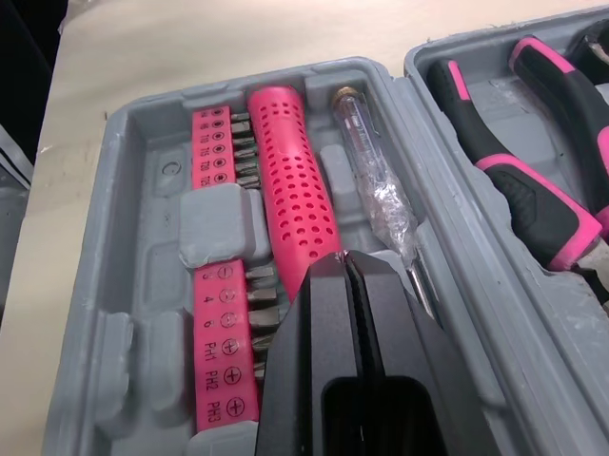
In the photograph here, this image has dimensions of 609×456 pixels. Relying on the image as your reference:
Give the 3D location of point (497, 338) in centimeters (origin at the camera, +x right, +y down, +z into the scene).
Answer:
(4.9, 2.7, 9.5)

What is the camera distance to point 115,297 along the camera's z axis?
119 mm

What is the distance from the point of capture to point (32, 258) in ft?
0.489

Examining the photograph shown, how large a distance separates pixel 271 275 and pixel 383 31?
6.60 inches

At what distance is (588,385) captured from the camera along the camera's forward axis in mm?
88

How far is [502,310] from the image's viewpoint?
0.099 m

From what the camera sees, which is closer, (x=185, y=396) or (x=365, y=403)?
(x=365, y=403)

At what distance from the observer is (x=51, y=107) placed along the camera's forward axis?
205 mm

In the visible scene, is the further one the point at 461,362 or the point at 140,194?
the point at 140,194

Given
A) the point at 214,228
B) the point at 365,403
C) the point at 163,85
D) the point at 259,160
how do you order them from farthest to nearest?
the point at 163,85 → the point at 259,160 → the point at 214,228 → the point at 365,403

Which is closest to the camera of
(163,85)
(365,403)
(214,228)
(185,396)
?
(365,403)

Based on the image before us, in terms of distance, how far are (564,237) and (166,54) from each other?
0.222 metres

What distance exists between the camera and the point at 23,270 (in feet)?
0.481

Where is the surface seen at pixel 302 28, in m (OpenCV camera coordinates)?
(-0.002, -0.122, 0.223)

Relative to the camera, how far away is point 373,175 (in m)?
0.135

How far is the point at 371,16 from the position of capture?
0.222 meters

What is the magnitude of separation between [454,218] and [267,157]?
2.72 inches

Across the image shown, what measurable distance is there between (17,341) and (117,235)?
0.167 feet

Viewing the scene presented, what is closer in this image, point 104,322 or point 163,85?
point 104,322

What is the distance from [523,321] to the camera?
98 millimetres

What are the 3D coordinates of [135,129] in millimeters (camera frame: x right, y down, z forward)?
(-73, -45, 162)

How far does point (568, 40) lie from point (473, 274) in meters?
0.133
